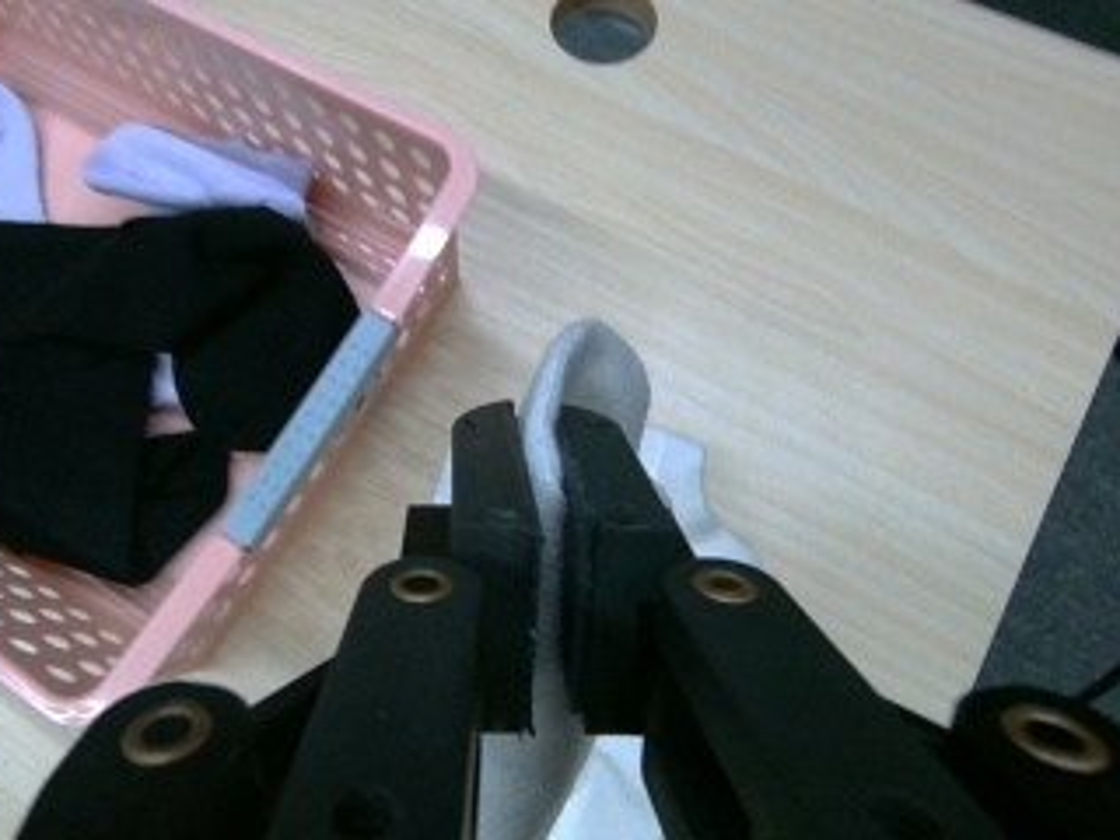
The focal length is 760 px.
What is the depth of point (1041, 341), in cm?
30.0
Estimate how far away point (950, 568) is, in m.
0.280
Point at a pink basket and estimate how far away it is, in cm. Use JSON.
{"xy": [106, 61], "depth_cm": 33.8}
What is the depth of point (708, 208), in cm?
32.5
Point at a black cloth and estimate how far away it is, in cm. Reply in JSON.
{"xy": [40, 320], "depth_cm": 29.4}
